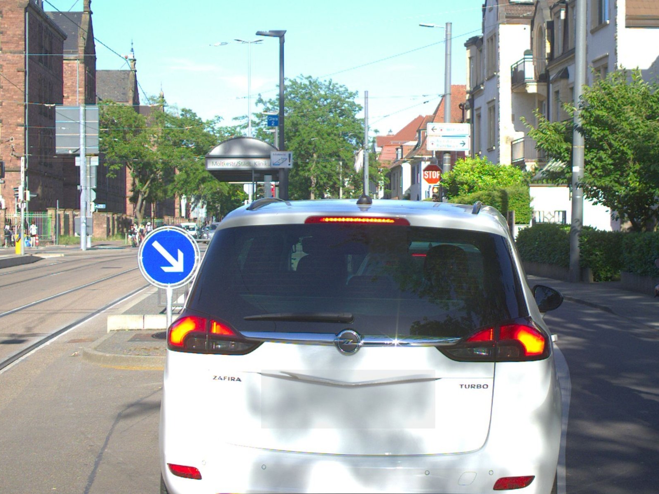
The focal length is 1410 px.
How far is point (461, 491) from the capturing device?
571cm

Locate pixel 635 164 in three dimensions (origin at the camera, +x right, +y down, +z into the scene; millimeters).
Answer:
(7483, -2020, 34469)

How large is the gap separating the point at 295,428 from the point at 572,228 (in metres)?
32.2

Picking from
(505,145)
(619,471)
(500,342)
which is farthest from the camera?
(505,145)

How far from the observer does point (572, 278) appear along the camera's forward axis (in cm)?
3666

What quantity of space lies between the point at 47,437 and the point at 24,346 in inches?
297

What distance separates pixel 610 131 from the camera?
34.3 metres

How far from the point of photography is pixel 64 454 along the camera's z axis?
9.31m

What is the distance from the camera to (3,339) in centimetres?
1817

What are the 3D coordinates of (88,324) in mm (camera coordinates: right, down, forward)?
(-3537, 1127, 20791)

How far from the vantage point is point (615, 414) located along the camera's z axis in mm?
11791

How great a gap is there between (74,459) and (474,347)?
407 centimetres

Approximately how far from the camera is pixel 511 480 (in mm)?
5770

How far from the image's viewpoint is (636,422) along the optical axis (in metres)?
11.3

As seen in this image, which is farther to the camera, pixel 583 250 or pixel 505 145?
pixel 505 145

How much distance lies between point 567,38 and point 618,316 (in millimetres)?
40147

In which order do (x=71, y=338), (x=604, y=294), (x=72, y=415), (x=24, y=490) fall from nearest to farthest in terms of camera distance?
(x=24, y=490) < (x=72, y=415) < (x=71, y=338) < (x=604, y=294)

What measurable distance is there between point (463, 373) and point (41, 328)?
1520cm

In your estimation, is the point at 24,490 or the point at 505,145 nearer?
the point at 24,490

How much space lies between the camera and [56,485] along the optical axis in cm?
819

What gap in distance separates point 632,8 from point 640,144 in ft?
65.8

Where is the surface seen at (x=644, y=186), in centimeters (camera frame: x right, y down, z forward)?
(758, -144, 3386)

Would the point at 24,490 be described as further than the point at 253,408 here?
Yes
